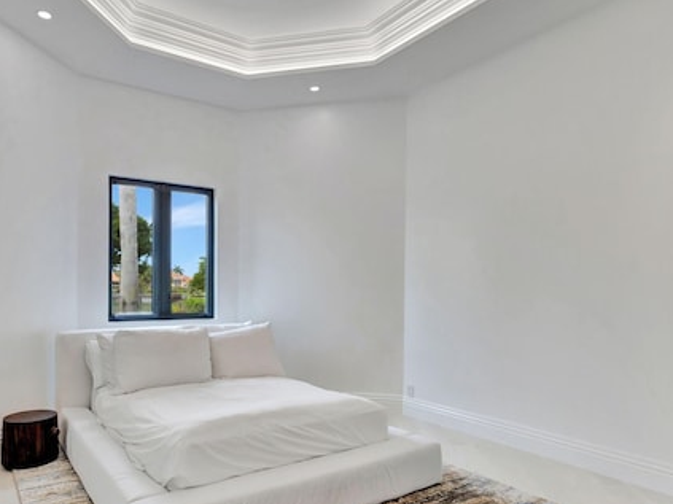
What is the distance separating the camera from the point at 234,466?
2.24 metres

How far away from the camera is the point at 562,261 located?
357 centimetres

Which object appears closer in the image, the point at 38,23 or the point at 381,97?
the point at 38,23

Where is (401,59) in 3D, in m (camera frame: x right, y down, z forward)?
(0.49, -1.51, 4.01)

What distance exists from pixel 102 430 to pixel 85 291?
149 centimetres

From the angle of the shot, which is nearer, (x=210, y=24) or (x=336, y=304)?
(x=210, y=24)

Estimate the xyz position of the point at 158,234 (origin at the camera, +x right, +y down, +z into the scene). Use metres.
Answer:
(-1.71, -0.17, 4.48)

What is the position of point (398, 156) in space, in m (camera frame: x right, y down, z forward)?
(0.56, -0.89, 4.75)

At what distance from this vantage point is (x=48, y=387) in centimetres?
346

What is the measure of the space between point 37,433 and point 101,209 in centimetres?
194

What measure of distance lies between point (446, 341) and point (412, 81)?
2.28 metres

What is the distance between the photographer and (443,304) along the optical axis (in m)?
4.34

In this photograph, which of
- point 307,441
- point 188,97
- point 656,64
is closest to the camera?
point 307,441

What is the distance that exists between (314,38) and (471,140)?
1543 millimetres

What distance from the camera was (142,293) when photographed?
4.35 m

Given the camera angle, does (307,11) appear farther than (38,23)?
Yes

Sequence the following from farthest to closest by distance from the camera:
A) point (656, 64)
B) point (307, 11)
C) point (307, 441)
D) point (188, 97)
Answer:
1. point (188, 97)
2. point (307, 11)
3. point (656, 64)
4. point (307, 441)

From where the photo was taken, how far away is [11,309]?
319 cm

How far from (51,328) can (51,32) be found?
2187 mm

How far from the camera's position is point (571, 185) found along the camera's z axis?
3557 millimetres

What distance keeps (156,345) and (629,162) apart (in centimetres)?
327

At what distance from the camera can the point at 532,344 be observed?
3.70 m

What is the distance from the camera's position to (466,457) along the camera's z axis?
3469 mm
